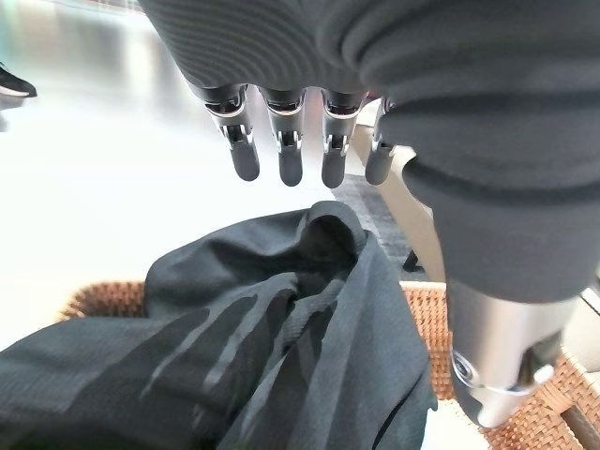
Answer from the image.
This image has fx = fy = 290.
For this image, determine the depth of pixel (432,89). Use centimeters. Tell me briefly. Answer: Along the camera's viewing axis, pixel (432,89) is 5.2 centimeters out.
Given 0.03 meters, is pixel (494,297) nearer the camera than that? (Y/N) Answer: N
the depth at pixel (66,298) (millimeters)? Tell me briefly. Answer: Looking through the camera, pixel (66,298) is about 188 millimeters away.
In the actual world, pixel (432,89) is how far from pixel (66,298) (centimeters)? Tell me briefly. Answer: distance from pixel (432,89) to pixel (66,298) is roughly 23.2 centimeters
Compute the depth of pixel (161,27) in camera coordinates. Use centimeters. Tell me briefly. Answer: Seen from the camera, pixel (161,27) lies at a depth of 7.4 centimeters.
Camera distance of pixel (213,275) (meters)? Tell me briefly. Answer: From where the picture was taken, pixel (213,275) is about 0.200 meters away.
